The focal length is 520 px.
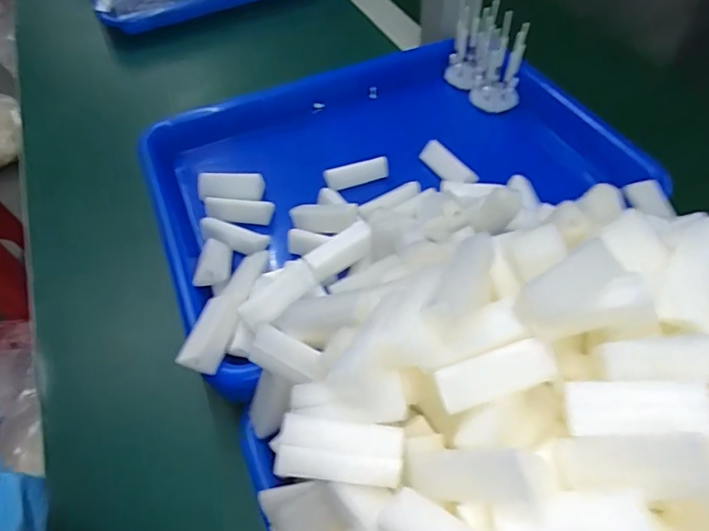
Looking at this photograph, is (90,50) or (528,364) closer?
(528,364)

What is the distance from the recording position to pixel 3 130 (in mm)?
1613

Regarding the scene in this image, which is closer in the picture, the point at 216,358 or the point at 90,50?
the point at 216,358

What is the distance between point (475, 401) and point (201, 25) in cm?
61.8

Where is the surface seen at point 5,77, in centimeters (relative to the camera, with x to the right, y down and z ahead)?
(-110.9, -59.8, 162.1)

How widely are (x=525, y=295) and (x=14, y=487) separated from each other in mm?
244

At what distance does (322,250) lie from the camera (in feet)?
1.065

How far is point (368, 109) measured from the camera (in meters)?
0.465

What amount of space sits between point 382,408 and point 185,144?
0.310 metres

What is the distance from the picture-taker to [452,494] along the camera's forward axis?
7.36 inches

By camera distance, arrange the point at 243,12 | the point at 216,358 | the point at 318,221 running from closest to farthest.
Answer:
the point at 216,358 < the point at 318,221 < the point at 243,12

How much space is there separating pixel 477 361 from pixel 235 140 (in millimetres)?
316

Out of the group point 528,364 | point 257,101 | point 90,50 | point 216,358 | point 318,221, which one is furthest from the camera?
point 90,50

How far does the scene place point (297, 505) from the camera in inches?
8.93

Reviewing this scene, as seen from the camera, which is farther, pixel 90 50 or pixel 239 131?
pixel 90 50

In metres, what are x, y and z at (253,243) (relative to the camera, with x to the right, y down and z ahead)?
(-0.069, -0.016, 0.355)

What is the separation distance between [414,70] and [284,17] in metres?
0.270

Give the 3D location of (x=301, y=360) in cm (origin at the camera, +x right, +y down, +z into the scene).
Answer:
(-2.4, 4.3, 24.0)

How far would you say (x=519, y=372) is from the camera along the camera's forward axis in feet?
0.648

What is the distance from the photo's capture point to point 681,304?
0.216 m

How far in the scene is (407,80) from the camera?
465mm

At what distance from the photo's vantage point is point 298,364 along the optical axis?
240 mm

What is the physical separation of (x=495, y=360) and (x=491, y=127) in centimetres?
31.3
